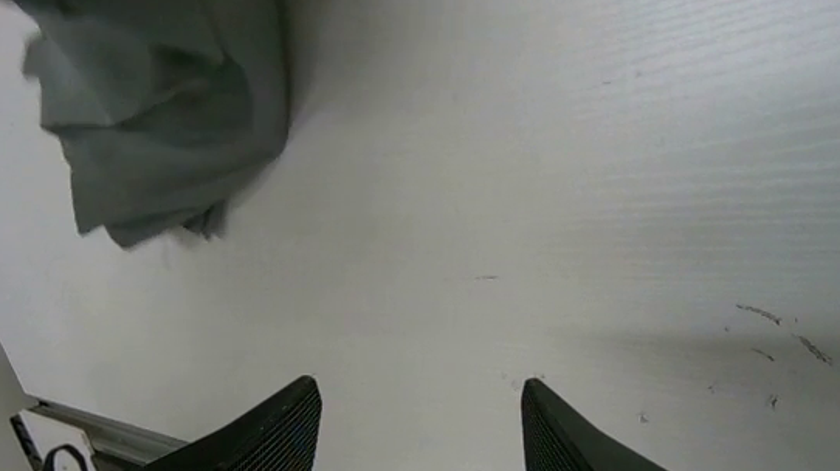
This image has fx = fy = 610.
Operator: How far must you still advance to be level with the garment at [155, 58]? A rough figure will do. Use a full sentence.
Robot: The garment at [155, 58] lies ahead of the gripper tips, along the gripper axis, by 0.18 meters.
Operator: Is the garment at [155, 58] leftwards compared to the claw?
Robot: Yes
